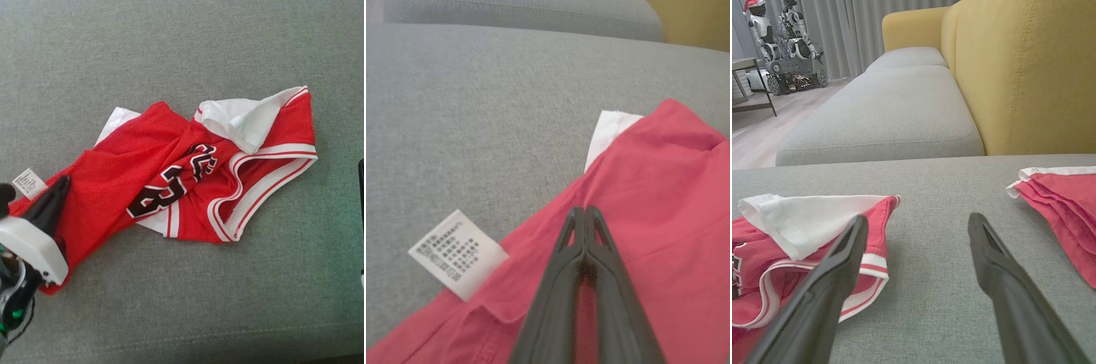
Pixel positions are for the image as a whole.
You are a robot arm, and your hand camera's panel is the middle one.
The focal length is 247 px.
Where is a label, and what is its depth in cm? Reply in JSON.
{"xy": [458, 253], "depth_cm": 10.4}
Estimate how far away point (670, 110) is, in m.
0.189
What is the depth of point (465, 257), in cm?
10.5
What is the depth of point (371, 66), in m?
0.181
